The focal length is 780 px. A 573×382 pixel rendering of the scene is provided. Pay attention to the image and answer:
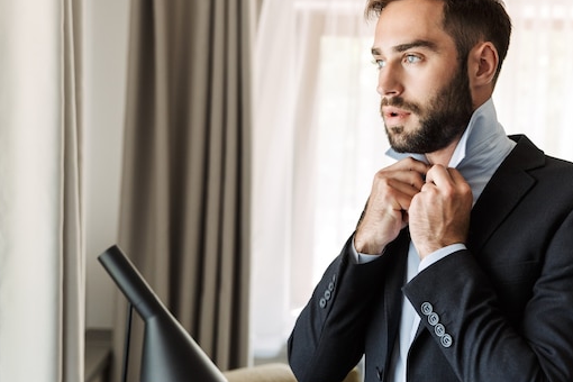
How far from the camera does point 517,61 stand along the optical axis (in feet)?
9.79

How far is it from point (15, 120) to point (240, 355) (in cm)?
155

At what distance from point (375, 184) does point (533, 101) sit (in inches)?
73.8

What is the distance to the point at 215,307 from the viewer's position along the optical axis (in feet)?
9.58

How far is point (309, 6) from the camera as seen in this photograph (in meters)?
2.99

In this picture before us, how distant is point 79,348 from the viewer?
6.13 feet

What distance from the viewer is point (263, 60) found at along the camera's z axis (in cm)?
301

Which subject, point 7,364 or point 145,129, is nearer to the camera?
point 7,364

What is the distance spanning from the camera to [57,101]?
1.73m

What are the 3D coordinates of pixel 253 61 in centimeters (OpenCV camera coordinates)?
(-12, -47, 283)

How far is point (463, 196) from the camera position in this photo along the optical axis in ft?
3.95

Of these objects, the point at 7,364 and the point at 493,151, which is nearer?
the point at 493,151

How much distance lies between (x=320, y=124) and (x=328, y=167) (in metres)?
0.17

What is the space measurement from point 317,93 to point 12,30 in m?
1.58

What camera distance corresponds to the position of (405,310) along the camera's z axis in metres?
1.33

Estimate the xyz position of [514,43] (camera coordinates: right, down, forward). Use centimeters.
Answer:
(88, -57, 300)

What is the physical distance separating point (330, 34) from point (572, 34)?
94cm

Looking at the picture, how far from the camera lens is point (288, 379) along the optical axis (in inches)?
98.0

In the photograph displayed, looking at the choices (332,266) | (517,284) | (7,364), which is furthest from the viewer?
(7,364)

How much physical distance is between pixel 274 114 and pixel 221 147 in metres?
0.28

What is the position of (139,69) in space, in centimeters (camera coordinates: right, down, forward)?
(-53, -44, 285)

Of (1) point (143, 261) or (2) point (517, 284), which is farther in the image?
(1) point (143, 261)

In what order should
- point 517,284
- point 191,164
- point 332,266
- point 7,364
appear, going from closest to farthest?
point 517,284 → point 332,266 → point 7,364 → point 191,164
